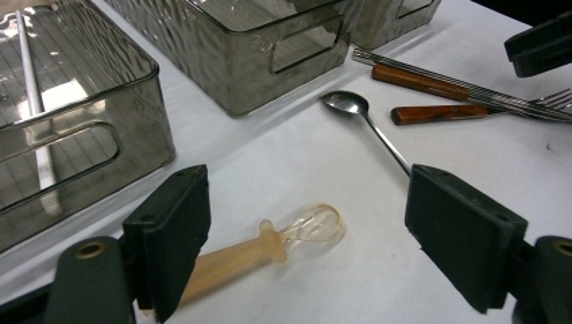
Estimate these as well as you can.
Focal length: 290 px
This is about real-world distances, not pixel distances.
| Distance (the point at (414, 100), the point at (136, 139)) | 25 cm |
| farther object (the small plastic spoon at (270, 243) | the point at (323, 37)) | the point at (323, 37) |
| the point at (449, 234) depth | 8 cm |
